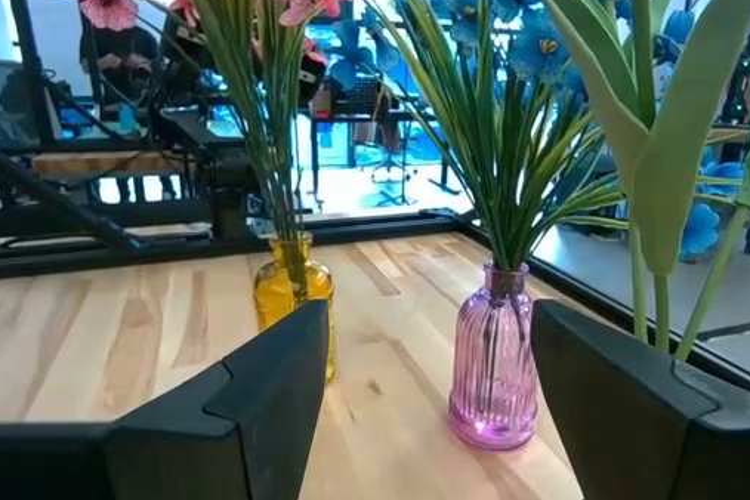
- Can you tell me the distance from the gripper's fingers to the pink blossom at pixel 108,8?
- 315 mm
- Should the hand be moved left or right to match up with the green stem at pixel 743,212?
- Right
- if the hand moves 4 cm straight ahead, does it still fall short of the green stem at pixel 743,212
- Yes
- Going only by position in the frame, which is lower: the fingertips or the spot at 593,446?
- The spot at 593,446
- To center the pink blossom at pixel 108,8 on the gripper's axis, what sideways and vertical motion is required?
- Left 191 mm and up 89 mm
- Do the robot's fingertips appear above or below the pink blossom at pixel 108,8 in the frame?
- Below
